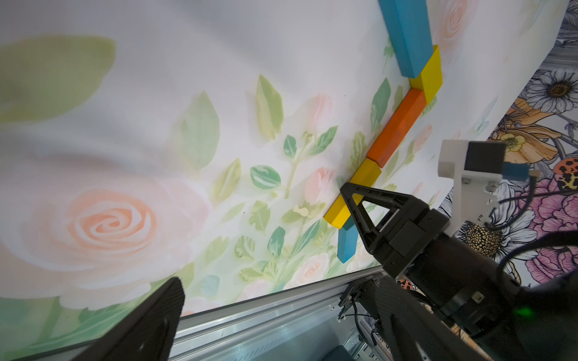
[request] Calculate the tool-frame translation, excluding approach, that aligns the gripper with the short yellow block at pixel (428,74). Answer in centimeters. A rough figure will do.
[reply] It's 15 centimeters to the right and 8 centimeters up.
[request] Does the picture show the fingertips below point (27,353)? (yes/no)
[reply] No.
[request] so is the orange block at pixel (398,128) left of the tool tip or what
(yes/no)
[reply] no
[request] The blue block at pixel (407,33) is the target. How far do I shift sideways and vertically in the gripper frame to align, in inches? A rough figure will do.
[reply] The alignment correction needed for the blue block at pixel (407,33) in the gripper's own frame is 4 inches to the right and 4 inches up.
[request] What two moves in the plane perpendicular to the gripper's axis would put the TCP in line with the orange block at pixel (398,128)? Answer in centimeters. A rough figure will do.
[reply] Aligning the claw with the orange block at pixel (398,128) in gripper coordinates takes 13 centimeters to the right and 3 centimeters up.
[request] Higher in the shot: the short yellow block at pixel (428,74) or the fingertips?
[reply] The short yellow block at pixel (428,74) is higher in the shot.
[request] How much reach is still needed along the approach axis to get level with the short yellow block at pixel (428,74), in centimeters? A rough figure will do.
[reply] It's 17 centimeters.
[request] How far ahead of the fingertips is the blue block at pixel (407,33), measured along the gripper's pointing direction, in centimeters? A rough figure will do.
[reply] I'd say 14 centimeters.
